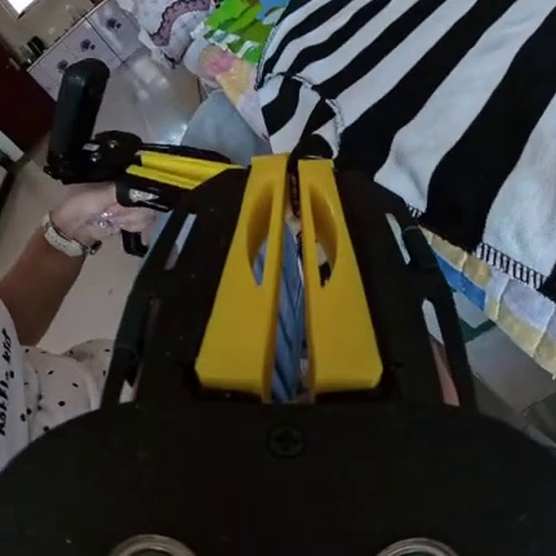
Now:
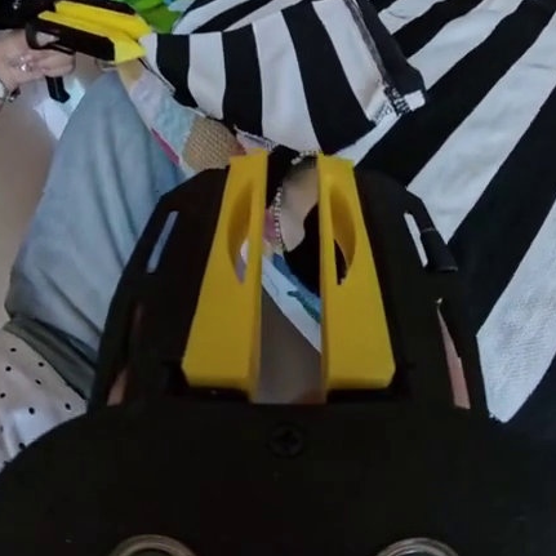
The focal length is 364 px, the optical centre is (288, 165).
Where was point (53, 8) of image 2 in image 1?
moved
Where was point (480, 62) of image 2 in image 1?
out of view
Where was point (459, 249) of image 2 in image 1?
out of view
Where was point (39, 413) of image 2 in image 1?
hidden
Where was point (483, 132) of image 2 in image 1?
out of view
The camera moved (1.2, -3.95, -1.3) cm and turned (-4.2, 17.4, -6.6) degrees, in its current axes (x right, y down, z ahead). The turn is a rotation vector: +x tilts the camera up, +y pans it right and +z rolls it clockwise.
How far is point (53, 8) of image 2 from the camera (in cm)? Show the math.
In image 1: it moved, so can't triangulate
Estimated depth ≈ 29.4 cm
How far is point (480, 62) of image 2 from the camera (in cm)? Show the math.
In image 1: out of view, so can't triangulate
Estimated depth ≈ 27.4 cm
